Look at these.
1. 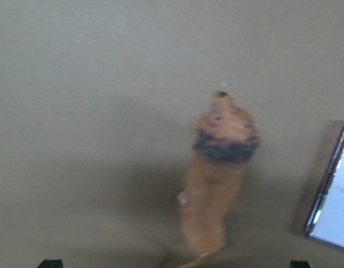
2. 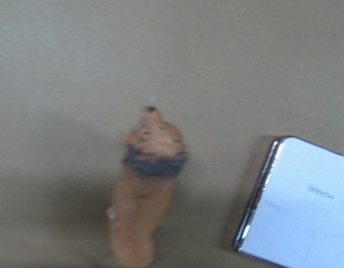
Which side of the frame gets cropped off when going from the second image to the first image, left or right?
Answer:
right
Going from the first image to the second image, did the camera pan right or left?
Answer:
right
